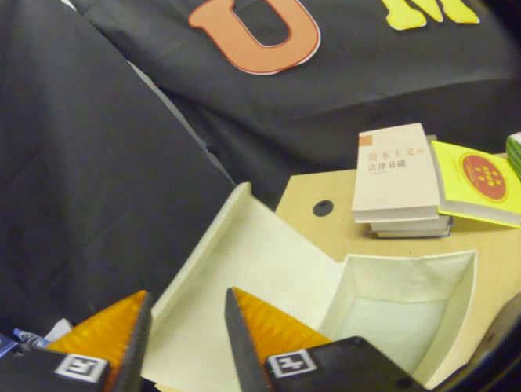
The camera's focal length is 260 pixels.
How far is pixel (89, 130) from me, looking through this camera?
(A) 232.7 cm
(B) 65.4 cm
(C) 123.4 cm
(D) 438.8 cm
(B) 65.4 cm

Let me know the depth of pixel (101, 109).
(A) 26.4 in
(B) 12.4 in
(A) 26.4 in

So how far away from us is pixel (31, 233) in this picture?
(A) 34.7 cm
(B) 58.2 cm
(B) 58.2 cm

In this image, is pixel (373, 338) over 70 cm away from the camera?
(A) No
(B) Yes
(A) No

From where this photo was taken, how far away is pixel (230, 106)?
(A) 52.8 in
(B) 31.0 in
(B) 31.0 in

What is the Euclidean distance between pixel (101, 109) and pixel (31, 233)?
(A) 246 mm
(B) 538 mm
(B) 538 mm

